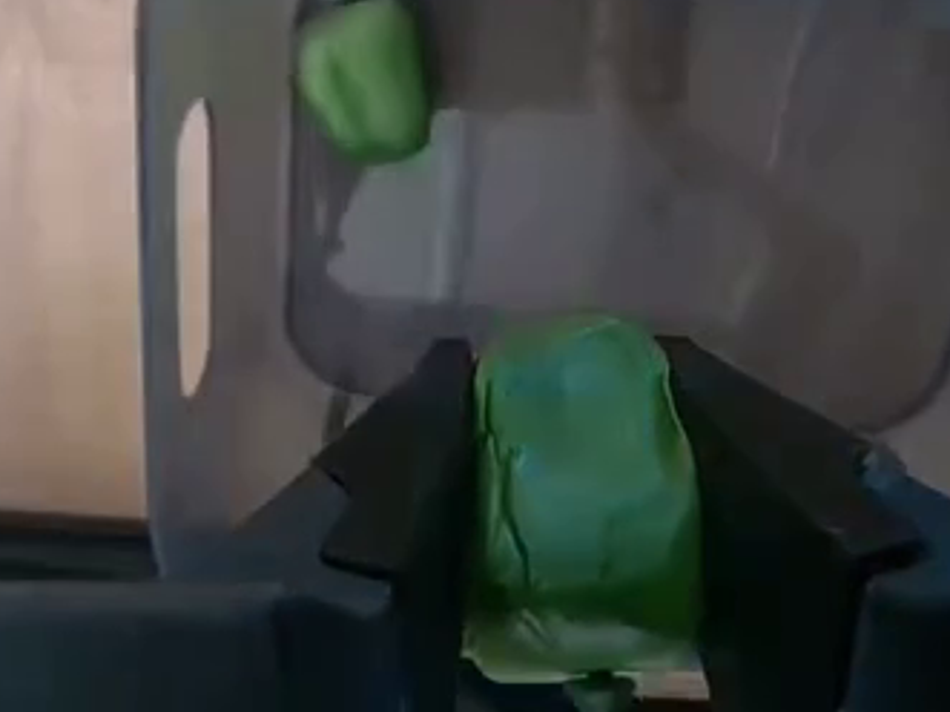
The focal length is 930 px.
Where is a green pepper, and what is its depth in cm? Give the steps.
Pixel: (360, 47)
Edges: (341, 5), (386, 163)
Apparent size = √((386 - 341)² + (163 - 5)²) = 164 px
Real size ≈ 3.4 cm
Distance from the camera = focal length × real size / apparent size = 930 × 3.4 / 164 = 19.3 cm
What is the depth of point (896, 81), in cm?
22.0
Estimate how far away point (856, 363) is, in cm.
24.4
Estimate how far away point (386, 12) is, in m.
0.19
